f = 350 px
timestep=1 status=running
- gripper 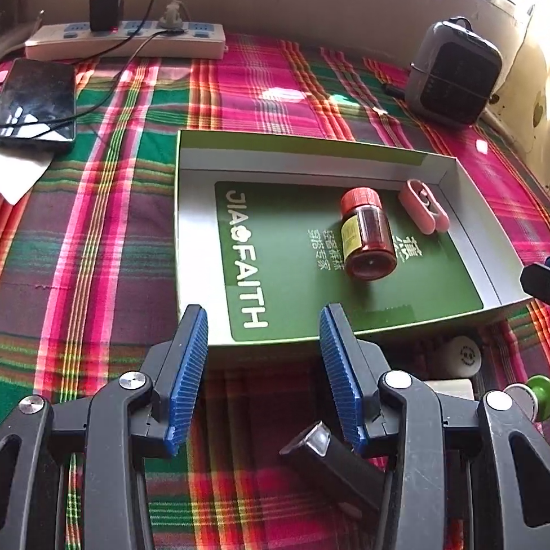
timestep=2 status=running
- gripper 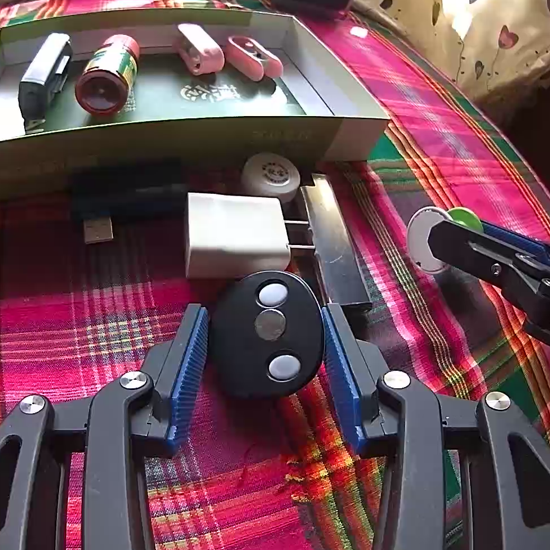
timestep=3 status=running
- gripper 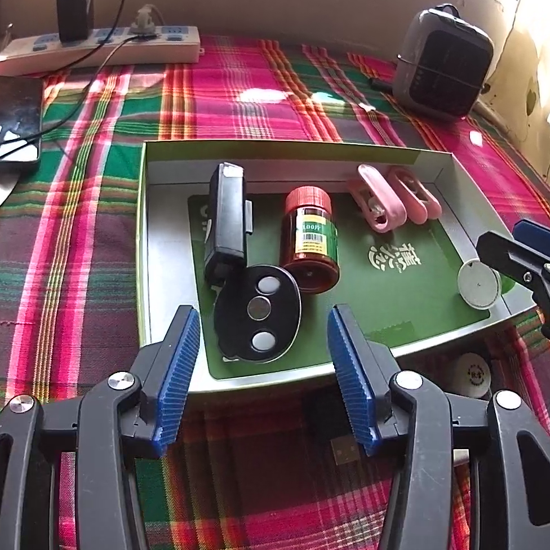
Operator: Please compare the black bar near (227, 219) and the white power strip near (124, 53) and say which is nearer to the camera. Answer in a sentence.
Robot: In the depth comparison of the black bar near (227, 219) and the white power strip near (124, 53), the closer one is the black bar.
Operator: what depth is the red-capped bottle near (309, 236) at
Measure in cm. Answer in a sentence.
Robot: Relative to the camera, the red-capped bottle near (309, 236) sits at a depth of 17.1 cm.
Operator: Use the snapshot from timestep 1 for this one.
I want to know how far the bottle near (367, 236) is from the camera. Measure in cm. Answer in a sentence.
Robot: The distance from the camera to the bottle near (367, 236) is 19.0 cm.
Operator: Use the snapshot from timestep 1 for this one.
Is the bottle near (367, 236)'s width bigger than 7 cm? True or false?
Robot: false
